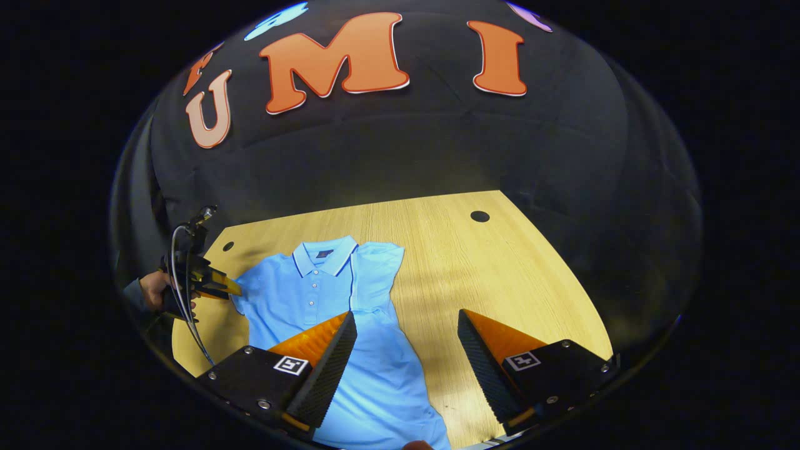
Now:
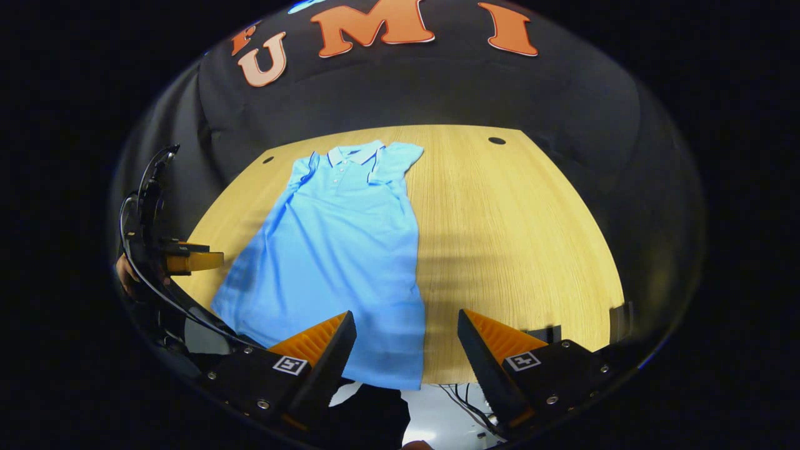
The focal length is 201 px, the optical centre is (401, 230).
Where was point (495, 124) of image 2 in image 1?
[473, 188]
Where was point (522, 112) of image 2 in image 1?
[501, 169]
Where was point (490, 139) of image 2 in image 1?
[472, 214]
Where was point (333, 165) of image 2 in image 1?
[303, 275]
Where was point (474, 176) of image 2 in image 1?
[467, 283]
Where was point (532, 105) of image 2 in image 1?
[513, 161]
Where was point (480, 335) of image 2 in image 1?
on the gripper
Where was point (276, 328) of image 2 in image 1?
out of view
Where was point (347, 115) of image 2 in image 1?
[307, 192]
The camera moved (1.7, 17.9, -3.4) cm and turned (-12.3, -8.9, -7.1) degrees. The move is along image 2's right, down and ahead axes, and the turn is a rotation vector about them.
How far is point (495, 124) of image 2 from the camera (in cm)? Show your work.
In image 1: (473, 188)
Lens distortion: too large to triangulate
Depth ~ 55.3 cm
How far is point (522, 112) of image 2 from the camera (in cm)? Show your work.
In image 1: (501, 169)
Lens distortion: too large to triangulate
Depth ~ 47.4 cm
